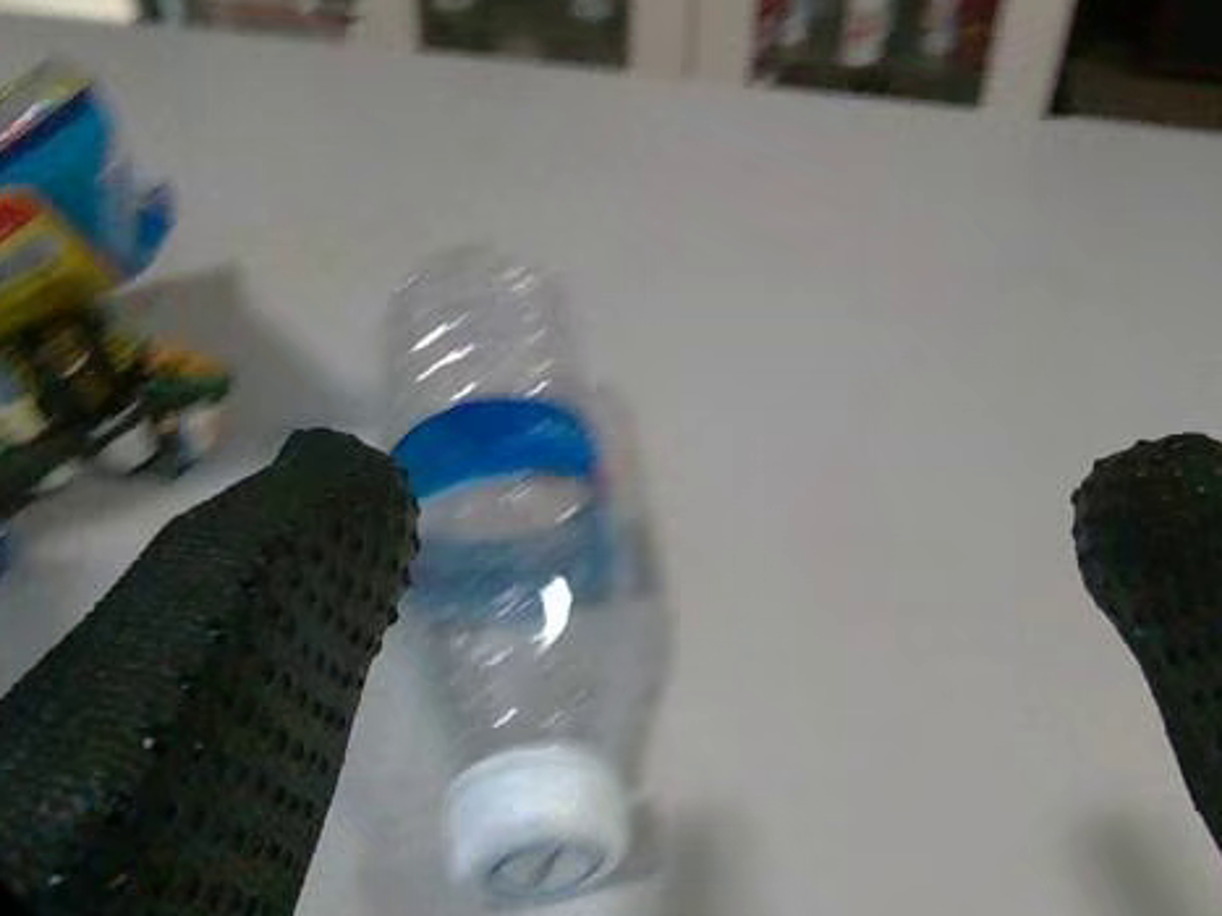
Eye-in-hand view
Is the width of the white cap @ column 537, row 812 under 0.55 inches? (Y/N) N
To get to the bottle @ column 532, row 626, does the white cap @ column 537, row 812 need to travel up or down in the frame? Up
